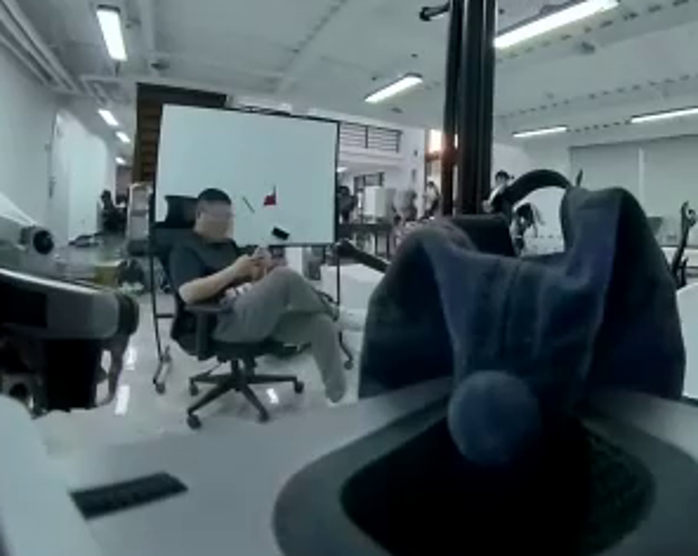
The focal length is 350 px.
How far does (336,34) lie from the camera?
3.319 metres

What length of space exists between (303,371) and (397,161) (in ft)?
9.449

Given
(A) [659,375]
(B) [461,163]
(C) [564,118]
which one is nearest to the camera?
(A) [659,375]

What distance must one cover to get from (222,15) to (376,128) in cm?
223.3

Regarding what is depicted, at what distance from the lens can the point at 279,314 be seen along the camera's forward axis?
6.357 ft

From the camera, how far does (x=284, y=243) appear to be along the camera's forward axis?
2.695 metres

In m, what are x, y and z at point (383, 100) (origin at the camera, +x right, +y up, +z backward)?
(0.323, 2.284, -4.339)

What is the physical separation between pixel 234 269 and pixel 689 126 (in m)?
5.148

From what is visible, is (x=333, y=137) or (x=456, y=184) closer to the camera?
(x=456, y=184)

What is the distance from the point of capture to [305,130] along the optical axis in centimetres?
261.7

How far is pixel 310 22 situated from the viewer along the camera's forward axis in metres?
3.288

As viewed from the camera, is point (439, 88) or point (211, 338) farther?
point (439, 88)

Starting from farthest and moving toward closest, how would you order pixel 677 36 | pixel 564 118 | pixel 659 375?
pixel 564 118
pixel 677 36
pixel 659 375

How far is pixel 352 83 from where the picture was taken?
4.487 m

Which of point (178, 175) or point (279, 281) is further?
point (178, 175)

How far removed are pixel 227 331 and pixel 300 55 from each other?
141.41 inches

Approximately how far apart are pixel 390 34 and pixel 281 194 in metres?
2.146

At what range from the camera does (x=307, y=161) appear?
8.697 ft

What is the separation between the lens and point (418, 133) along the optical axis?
13.644 ft

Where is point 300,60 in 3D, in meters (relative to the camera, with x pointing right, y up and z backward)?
(-0.771, 2.619, -4.130)

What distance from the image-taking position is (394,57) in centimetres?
381.3

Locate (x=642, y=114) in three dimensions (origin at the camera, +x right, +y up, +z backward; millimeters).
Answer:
(3387, 1922, -2926)

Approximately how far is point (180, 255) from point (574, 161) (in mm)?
4403
